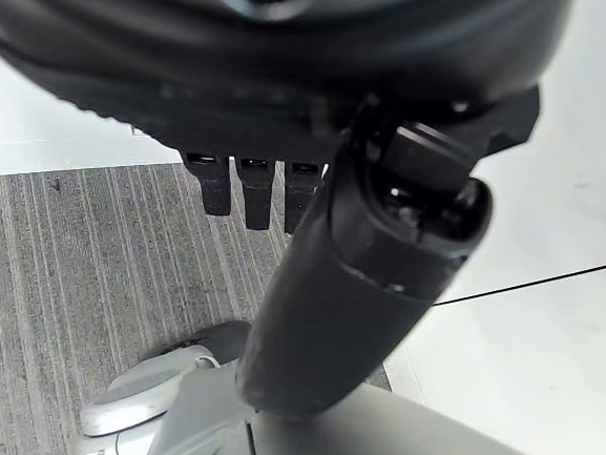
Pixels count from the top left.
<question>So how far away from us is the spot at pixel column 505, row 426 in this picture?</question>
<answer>Approximately 451 millimetres.</answer>
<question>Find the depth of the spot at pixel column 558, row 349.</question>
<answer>Approximately 363 millimetres.</answer>
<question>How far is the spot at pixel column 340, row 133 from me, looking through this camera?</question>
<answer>Approximately 61 millimetres.</answer>
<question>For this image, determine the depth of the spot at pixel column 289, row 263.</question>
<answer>Approximately 60 millimetres.</answer>
